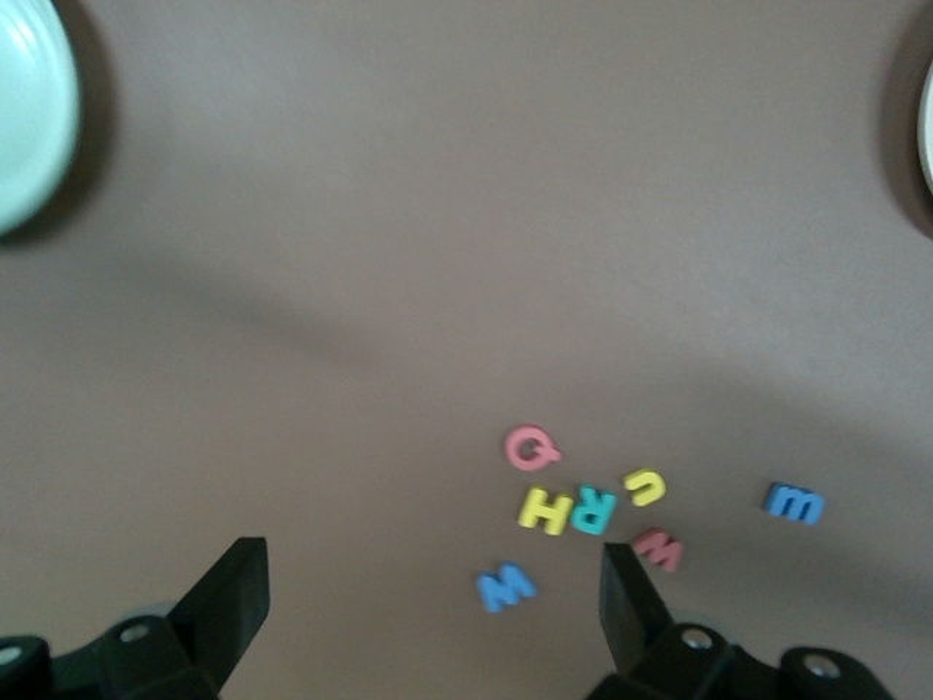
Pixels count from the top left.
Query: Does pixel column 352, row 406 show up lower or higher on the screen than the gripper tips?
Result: higher
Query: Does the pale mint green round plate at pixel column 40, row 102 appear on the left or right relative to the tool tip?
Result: left
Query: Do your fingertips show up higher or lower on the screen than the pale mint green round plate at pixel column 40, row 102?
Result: lower
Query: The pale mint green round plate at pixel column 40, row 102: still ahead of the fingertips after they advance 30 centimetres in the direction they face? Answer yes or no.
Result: no
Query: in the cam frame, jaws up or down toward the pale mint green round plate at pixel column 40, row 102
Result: up
